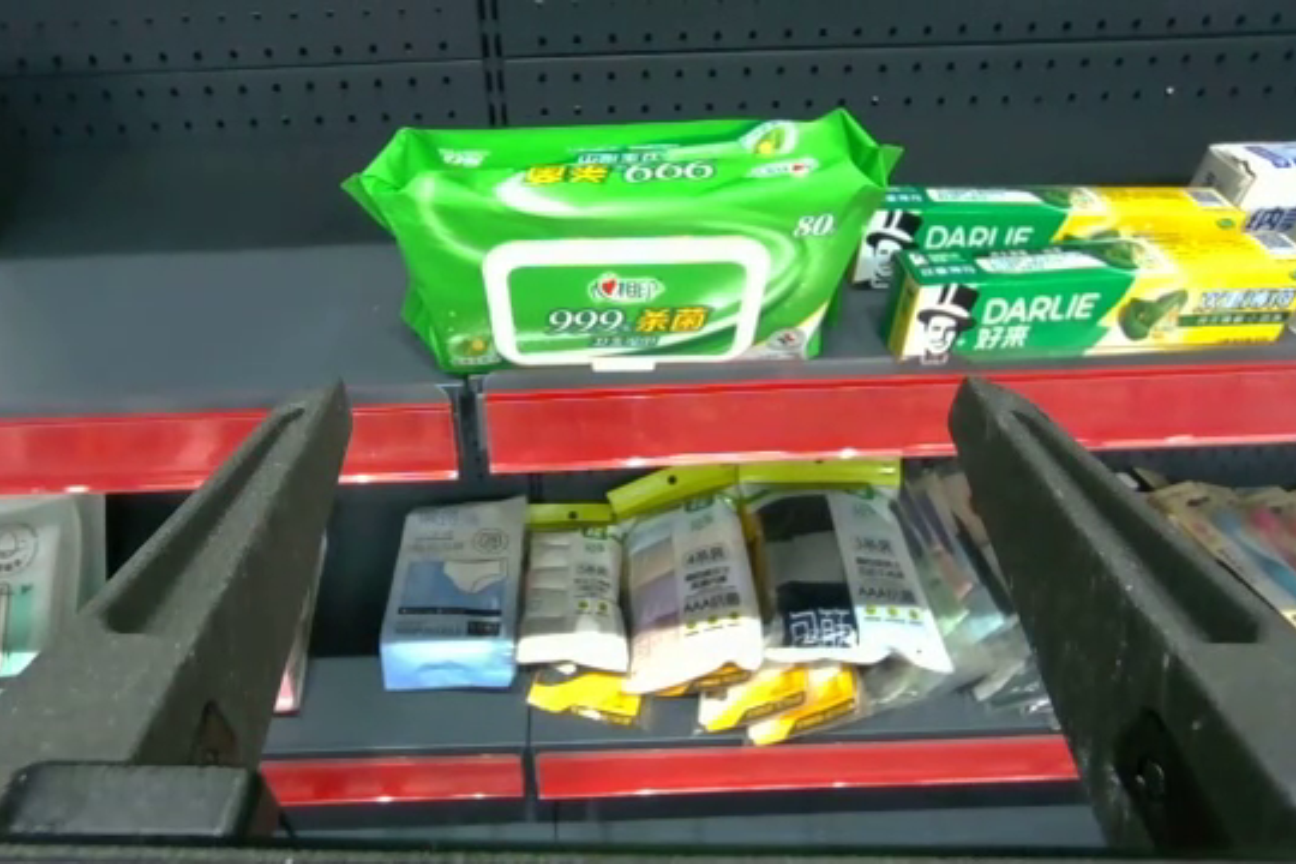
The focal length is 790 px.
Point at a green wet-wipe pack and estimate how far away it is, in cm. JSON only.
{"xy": [622, 248], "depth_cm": 30.7}
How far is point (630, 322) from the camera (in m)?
0.335
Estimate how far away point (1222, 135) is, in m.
0.560
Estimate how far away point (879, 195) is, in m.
0.308
